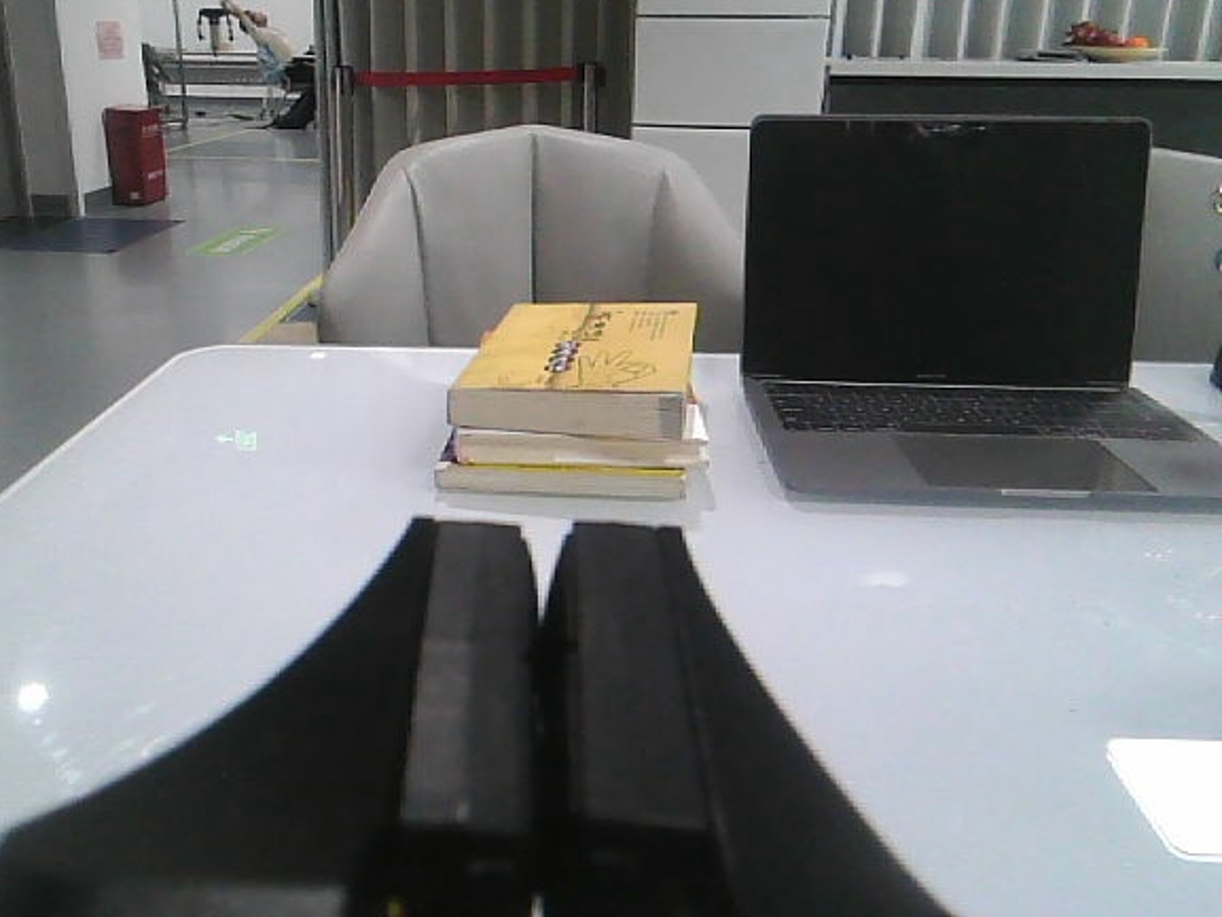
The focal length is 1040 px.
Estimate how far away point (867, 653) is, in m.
0.477
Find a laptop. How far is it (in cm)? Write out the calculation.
Position in the image: (941, 261)
Edge pixels: (746, 307), (1134, 311)
Apparent size = sqrt((1134 - 746)^2 + (311 - 307)^2) = 388 px
True size: about 29.6 cm
Depth = focal length * true size / apparent size = 1040 * 29.6 / 388 = 79.3 cm
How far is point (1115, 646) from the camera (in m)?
0.484
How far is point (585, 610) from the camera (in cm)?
9.6
